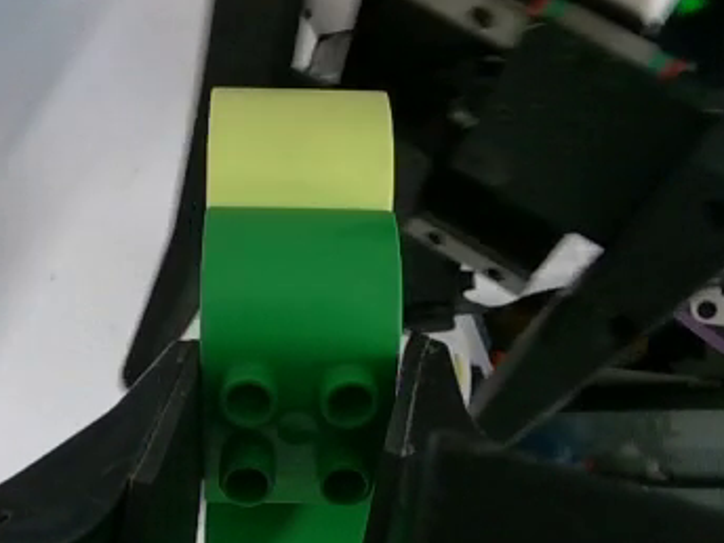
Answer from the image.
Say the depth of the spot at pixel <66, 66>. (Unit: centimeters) 43.2
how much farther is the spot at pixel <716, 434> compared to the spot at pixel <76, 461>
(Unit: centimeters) 426.9
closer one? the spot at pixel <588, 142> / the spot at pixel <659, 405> spot at pixel <588, 142>
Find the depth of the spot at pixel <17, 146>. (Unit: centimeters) 39.4
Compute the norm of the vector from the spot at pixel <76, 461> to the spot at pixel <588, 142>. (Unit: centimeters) 13.0
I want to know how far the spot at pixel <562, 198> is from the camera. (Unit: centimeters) 19.5
